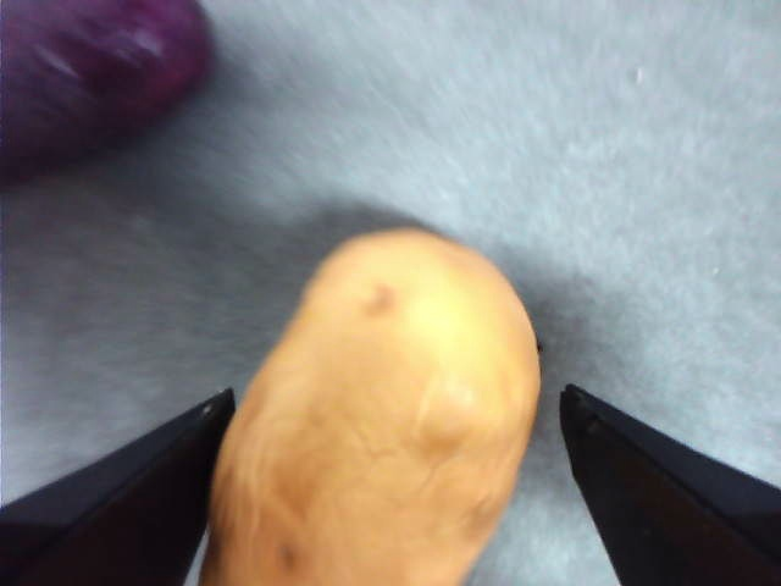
Prompt: State the distance between the gripper fingertips and the potato.
Response: 0.038 meters

